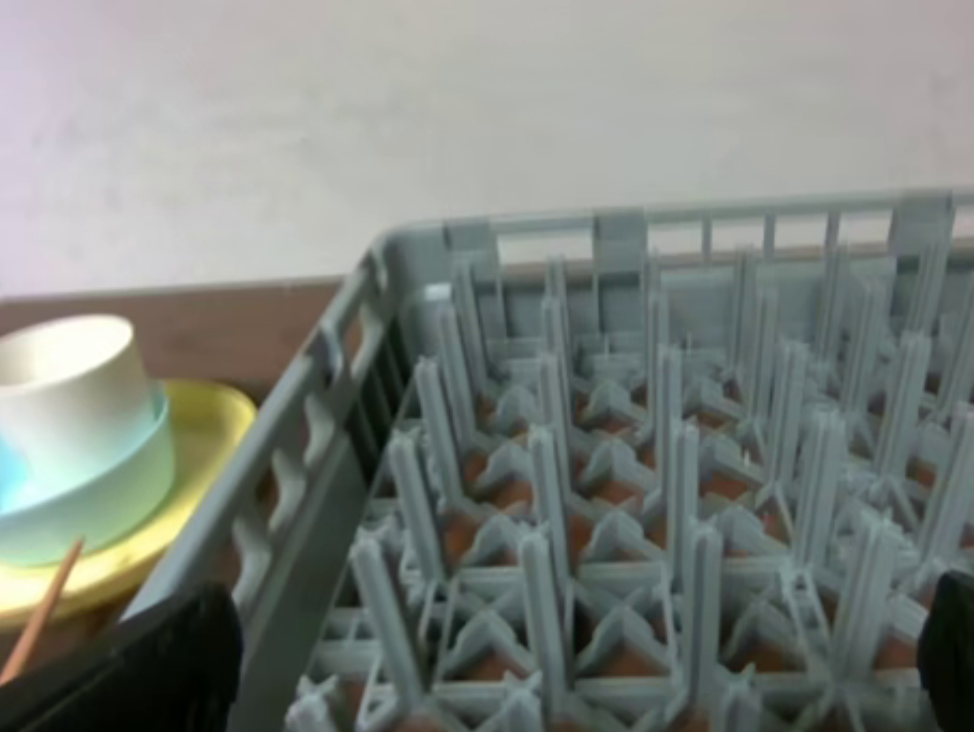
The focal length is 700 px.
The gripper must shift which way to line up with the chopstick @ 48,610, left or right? Left
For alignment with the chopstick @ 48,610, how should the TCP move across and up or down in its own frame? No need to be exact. 22 cm to the left, 13 cm down
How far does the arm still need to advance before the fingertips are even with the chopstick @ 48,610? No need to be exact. 15 cm
